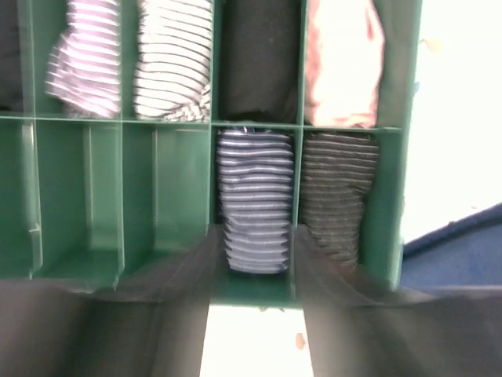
> If I'm looking through this camera, how far away is the green tray @ (103,198)? A rough figure will do.
Roughly 27 centimeters.
> From this vantage point, how far off is the striped cloth @ (175,34)? A rough figure will do.
Roughly 20 centimeters.
> What width must the gripper clear to close on the grey striped roll @ (255,161)? A rough figure will do.
Roughly 5 centimeters.
> Please estimate the real-world length of the grey striped roll @ (255,161), taking its longest visible dimension. A rough figure will do.
Roughly 10 centimeters.
> Roughly how far is the grey striped roll @ (255,161) from the green tray @ (103,198) in the actual scene? A rough figure will do.
Roughly 15 centimeters.
